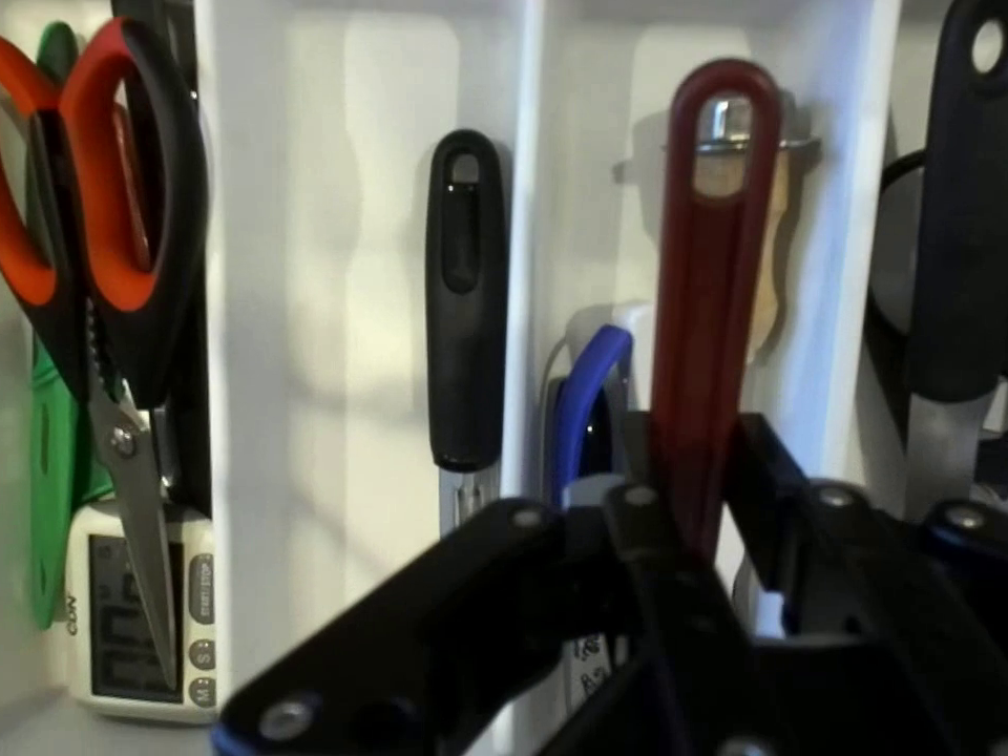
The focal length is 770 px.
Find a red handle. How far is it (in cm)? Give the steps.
Pixel: (704, 336)
Edge pixels: (658, 302), (753, 309)
Size in the image = sqrt((753 - 658)^2 + (309 - 302)^2) = 95 px
True size ≈ 1.8 cm
Distance = focal length * true size / size in the image = 770 * 1.8 / 95 = 14.6 cm
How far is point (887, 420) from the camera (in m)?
0.264
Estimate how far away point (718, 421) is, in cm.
15.7
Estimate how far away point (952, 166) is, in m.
0.216
